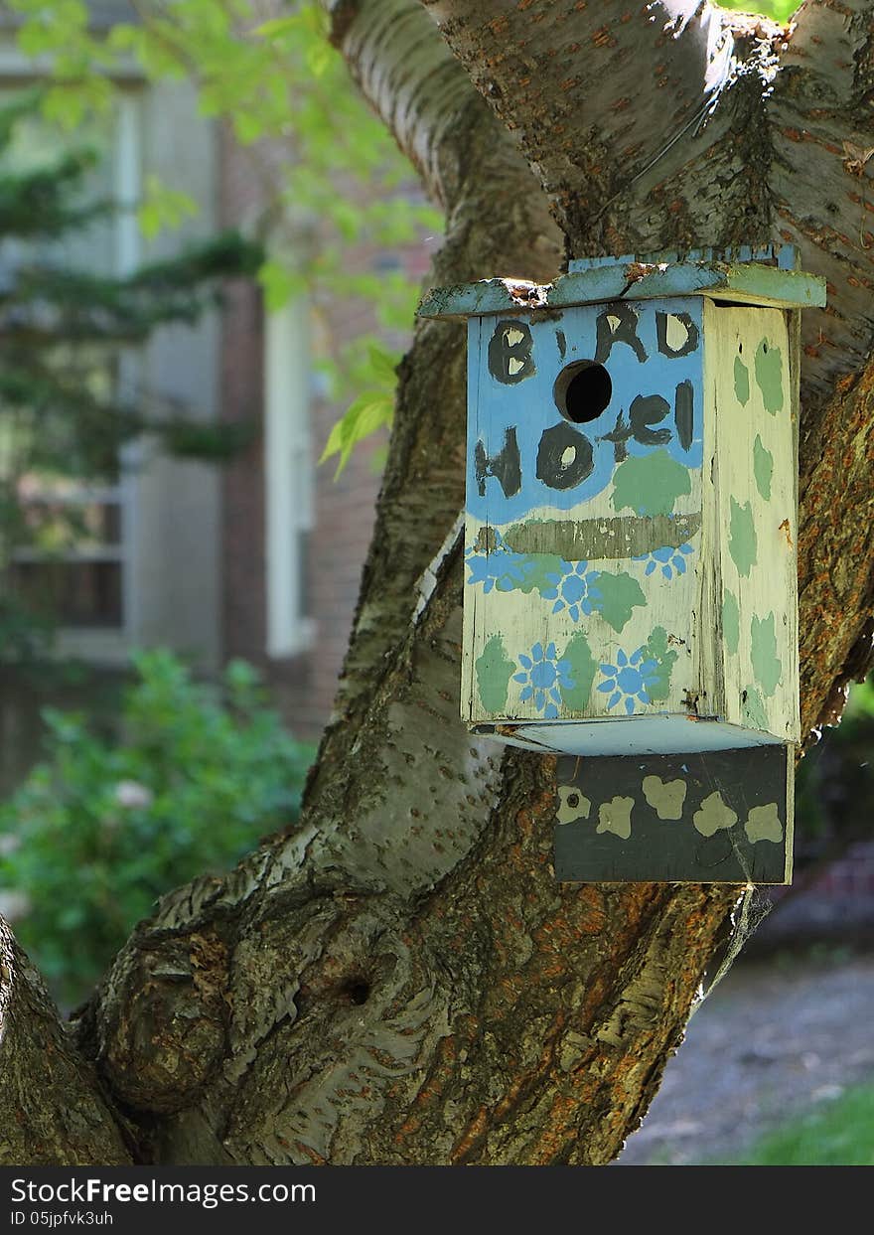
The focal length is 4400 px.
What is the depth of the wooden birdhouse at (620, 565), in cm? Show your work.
Edges: (620, 256), (620, 882)
Actual size ≈ 37.0 cm
Apparent size = 882 - 256 = 626 px
Depth = focal length × actual size / apparent size = 4400 × 37.0 / 626 = 260.1 cm
